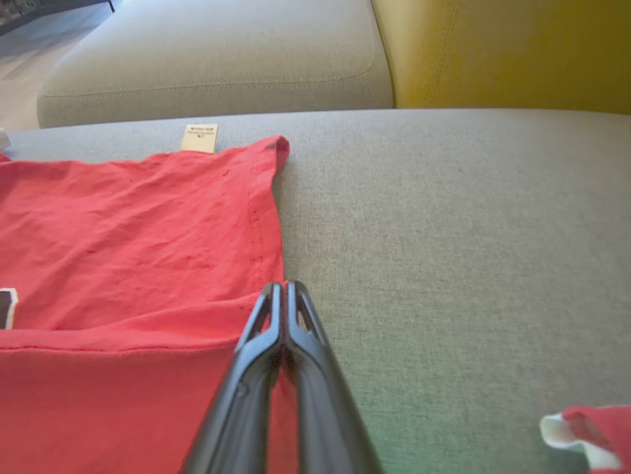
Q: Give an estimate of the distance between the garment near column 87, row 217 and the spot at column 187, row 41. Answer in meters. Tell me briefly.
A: 0.449 m
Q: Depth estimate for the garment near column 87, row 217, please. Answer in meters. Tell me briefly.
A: About 0.191 m from the camera.
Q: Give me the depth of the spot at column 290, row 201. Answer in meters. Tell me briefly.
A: Maybe 0.229 m.
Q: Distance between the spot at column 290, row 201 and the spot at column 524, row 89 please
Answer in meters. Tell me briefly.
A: ~0.343 m
